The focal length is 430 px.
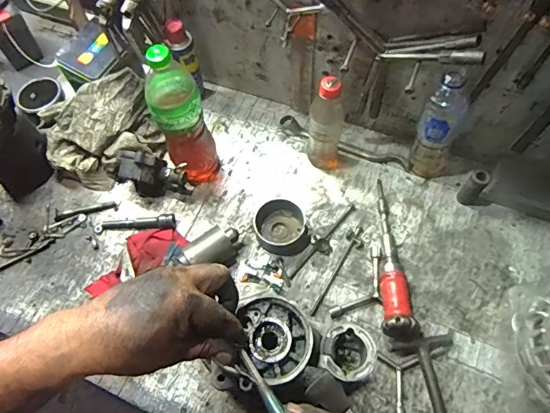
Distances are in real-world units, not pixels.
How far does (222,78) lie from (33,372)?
0.681 m

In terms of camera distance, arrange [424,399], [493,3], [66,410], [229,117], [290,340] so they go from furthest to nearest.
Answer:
1. [66,410]
2. [229,117]
3. [424,399]
4. [493,3]
5. [290,340]

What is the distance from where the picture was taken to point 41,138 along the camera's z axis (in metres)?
0.763

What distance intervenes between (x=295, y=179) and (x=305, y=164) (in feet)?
0.117

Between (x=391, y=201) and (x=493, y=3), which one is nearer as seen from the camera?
(x=493, y=3)

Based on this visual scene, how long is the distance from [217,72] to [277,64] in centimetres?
16.2

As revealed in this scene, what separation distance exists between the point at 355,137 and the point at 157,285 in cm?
56.2

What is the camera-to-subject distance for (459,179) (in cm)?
76.8

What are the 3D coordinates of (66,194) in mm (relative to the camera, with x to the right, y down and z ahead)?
(-390, -23, 771)

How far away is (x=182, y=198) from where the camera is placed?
0.760 m

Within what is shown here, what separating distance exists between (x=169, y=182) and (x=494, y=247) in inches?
21.69

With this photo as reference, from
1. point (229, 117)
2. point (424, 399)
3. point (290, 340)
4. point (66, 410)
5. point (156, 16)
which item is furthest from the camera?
point (66, 410)

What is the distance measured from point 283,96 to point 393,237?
345mm

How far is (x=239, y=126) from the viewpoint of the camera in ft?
2.748

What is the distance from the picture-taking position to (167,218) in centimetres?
72.1

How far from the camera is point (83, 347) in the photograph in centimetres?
33.4

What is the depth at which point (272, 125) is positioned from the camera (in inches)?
32.84

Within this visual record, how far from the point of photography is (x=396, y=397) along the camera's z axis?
1.984 feet

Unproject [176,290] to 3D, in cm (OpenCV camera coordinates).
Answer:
(-8.3, 7.0, 35.3)

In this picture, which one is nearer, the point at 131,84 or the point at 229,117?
the point at 131,84

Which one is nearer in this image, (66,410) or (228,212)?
(228,212)

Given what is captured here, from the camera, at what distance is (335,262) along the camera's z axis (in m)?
0.701

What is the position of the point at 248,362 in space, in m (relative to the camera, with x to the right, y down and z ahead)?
(-0.025, 0.141, 0.391)
